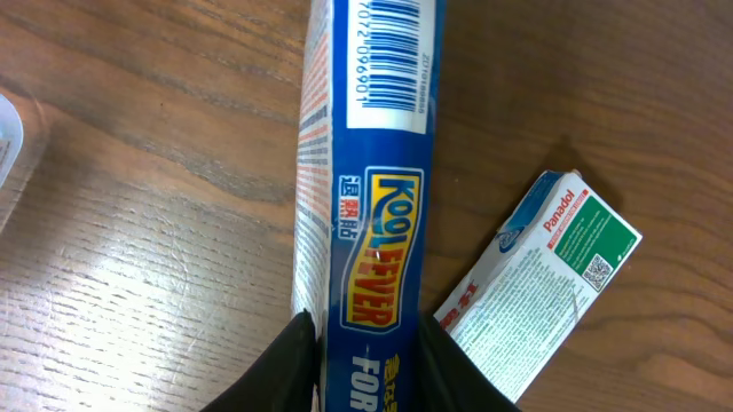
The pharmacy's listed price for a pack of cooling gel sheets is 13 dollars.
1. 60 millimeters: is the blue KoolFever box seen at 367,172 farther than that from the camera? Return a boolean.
true
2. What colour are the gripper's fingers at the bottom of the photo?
The gripper's fingers are black.
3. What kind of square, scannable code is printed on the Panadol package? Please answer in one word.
QR
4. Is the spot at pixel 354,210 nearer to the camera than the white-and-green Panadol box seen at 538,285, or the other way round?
the spot at pixel 354,210
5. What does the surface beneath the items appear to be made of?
The surface appears to be made of wood.
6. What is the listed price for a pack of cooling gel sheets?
The listed price for a pack of cooling gel sheets is 13 dollars.
